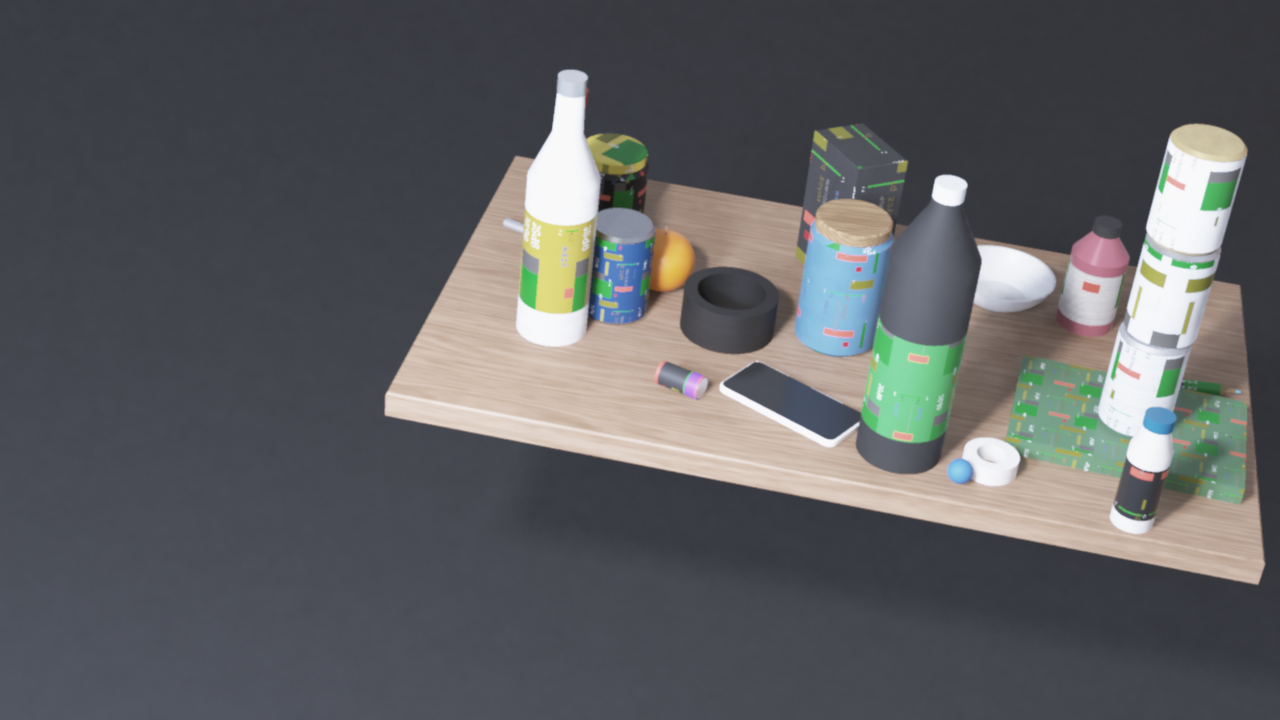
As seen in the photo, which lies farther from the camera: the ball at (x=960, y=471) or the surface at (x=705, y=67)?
the surface at (x=705, y=67)
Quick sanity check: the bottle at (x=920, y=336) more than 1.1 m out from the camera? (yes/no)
yes
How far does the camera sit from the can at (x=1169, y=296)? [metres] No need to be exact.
2.1 m
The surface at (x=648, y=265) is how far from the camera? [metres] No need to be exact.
2.3 m
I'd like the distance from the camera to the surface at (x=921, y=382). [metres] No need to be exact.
2.1 m
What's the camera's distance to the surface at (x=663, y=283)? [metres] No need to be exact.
2.4 m
